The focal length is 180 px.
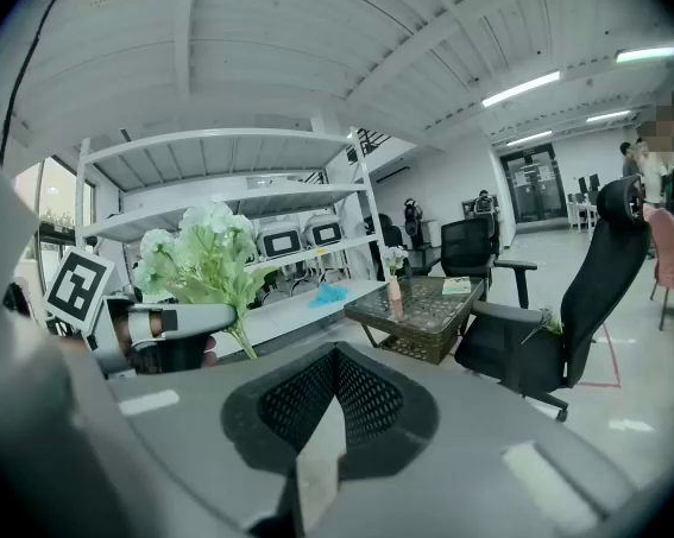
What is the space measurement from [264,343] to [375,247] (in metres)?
1.499

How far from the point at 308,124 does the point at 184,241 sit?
277.8cm

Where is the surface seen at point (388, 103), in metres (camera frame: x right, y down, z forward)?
(0.773, -2.485, 2.032)

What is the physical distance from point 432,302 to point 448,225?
3.816 feet

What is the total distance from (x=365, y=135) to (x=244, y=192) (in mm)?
4664

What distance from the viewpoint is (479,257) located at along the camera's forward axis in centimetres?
134.2

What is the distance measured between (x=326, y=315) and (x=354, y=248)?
96.6 centimetres

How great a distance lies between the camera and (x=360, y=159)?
4.490 feet

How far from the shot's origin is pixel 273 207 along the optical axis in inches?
54.95

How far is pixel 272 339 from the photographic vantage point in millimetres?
938

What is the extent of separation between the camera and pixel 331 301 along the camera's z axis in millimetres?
1286

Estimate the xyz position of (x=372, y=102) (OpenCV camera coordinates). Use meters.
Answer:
(0.519, -2.418, 1.983)

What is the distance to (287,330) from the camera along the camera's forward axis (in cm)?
99.3

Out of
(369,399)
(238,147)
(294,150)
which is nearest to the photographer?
(369,399)

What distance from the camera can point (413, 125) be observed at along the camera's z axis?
2.662 m

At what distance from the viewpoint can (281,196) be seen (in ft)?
3.732

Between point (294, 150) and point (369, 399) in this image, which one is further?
point (294, 150)

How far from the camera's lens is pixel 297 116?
1.799 m

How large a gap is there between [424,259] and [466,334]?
1.174 meters

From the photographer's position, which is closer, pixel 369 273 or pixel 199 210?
pixel 199 210

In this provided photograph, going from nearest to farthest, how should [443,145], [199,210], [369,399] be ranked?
[369,399], [199,210], [443,145]

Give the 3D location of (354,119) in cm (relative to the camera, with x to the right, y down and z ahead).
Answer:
(25.3, -214.4, 208.6)

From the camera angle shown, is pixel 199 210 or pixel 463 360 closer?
pixel 199 210
